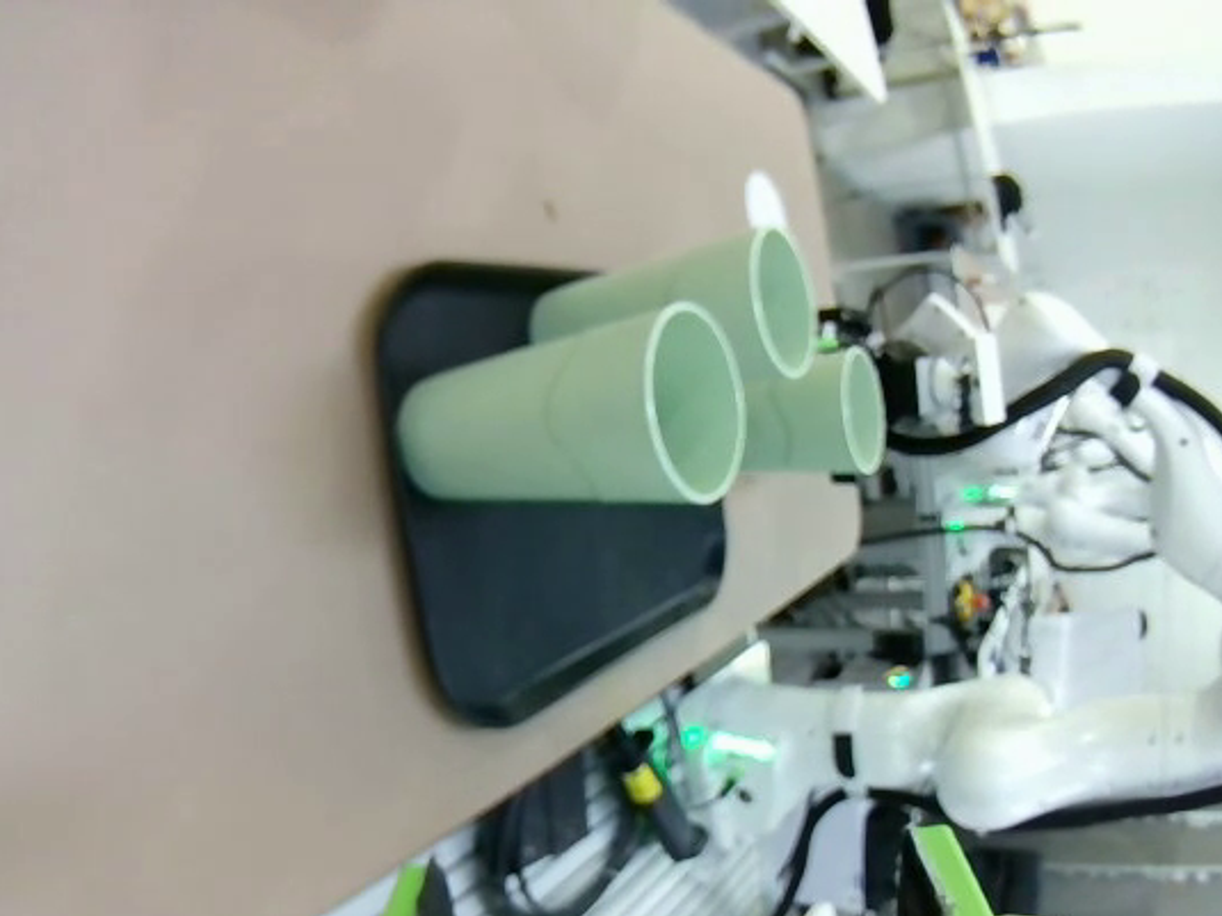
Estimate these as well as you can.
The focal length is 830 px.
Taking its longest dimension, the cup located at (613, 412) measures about 17.1 centimeters.
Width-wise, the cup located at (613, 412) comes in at 7.5 centimeters.
